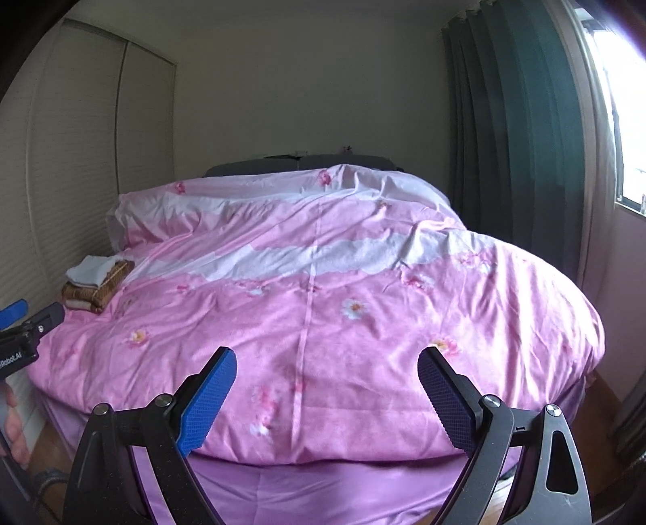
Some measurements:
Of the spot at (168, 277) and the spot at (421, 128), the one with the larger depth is the spot at (421, 128).
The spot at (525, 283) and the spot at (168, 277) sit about 975 mm from each other.
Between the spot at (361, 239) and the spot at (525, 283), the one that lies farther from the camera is the spot at (361, 239).
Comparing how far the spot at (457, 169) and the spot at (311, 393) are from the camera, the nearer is the spot at (311, 393).
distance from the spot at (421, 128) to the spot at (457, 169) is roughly 588 mm
